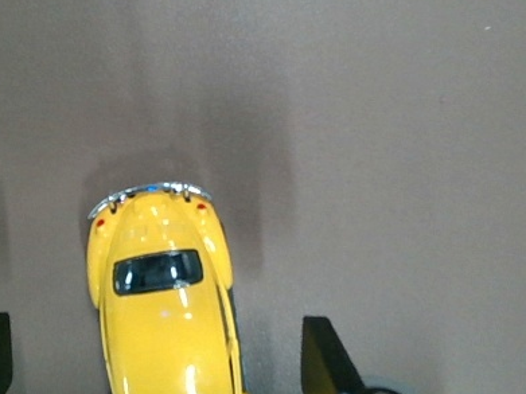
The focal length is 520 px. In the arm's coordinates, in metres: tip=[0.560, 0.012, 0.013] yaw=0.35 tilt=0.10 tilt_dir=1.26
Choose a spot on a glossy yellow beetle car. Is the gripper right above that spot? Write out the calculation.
Glossy yellow beetle car: pixel (172, 355)
Spot straight below the gripper: (161, 330)
Error right in the image ≈ 0.004 m
Error up in the image ≈ -0.001 m
Image right, in the arm's axes = (cos(yaw), sin(yaw)) = (cos(0.35), sin(0.35)) = (0.939, 0.343)
Image up, in the arm's axes = (-sin(yaw), cos(yaw)) = (-0.343, 0.939)
Move = error right × image right + error up × image up = 0.004 × (0.939, 0.343) + (-0.001) × (-0.343, 0.939) = (0.004, 0.000) m
New position = tip + move = (0.560, 0.012) + (0.004, 0.000) = (0.564, 0.012) m
Distance to move = √(0.004² + 0.000²) = 0.004 m
Lined up (within 0.02 m)? 0.004 < 0.02, so yes
